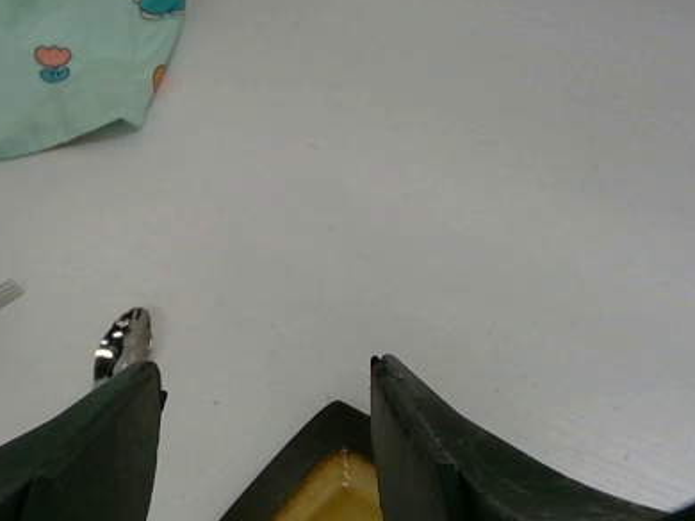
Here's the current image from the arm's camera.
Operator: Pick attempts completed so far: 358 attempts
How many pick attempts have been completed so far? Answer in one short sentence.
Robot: So far, 358 attempts have been completed.
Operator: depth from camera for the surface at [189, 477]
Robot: 0.417 metres.
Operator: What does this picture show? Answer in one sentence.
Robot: Two dark gripper jaws reach over a pale surface with a mint green printed cloth in the top left corner, shiny metal cutlery at the left, and a dark-rimmed dish with a yellow-brown inside at the bottom.
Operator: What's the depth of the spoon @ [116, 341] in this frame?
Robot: 0.450 metres.
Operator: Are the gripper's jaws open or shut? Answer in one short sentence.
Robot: The jaws are open.
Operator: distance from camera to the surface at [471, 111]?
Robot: 0.537 metres.
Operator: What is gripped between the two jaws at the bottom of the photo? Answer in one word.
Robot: Nothing
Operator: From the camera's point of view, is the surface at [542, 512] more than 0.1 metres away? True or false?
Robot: False.
